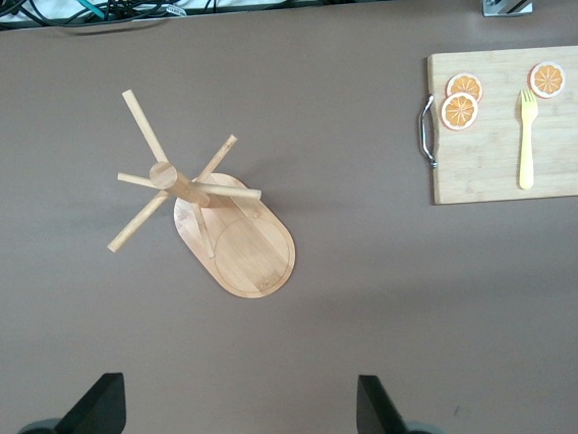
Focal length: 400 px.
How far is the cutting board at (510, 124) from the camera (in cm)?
63.9
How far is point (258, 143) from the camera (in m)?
0.631
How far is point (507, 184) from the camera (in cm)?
63.6
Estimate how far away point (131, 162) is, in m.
0.623
